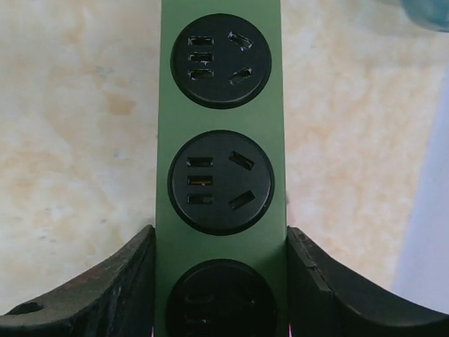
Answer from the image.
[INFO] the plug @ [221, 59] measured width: 3.4 centimetres
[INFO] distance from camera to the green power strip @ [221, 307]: 11.7 centimetres
